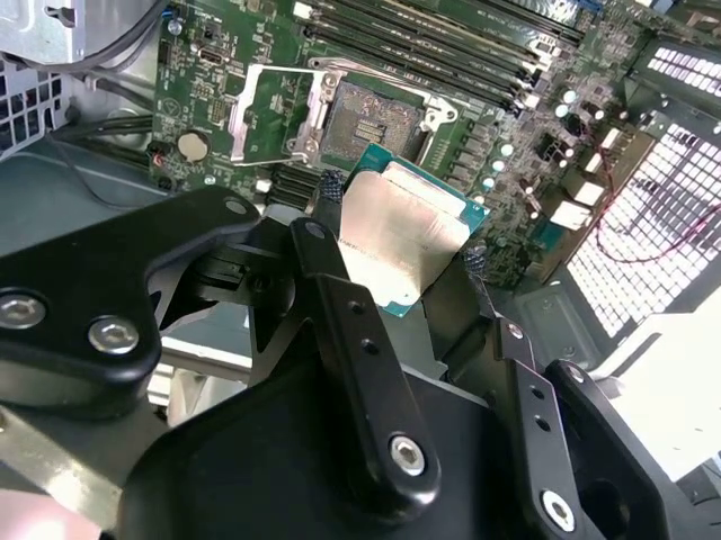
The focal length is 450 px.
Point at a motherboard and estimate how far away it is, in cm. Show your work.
Location: (497, 95)
Edge pixels: (151, 144), (630, 144)
Span in the image = 630 − 151 = 479 px
Physical span ≈ 32.3 cm
Distance from the camera = focal length × physical span / span in the image = 450 × 32.3 / 479 = 30.3 cm
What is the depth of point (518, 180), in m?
0.324
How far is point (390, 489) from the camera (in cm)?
5.7
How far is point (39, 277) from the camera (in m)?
0.066
